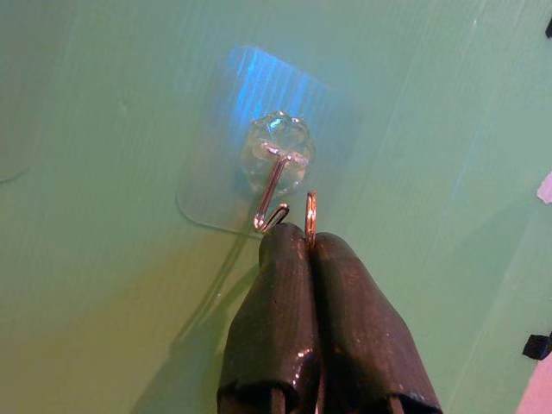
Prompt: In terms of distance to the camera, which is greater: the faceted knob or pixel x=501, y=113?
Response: I'd go with pixel x=501, y=113.

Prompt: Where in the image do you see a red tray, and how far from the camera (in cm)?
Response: I can't answer that: there isn't a red tray in the photo.

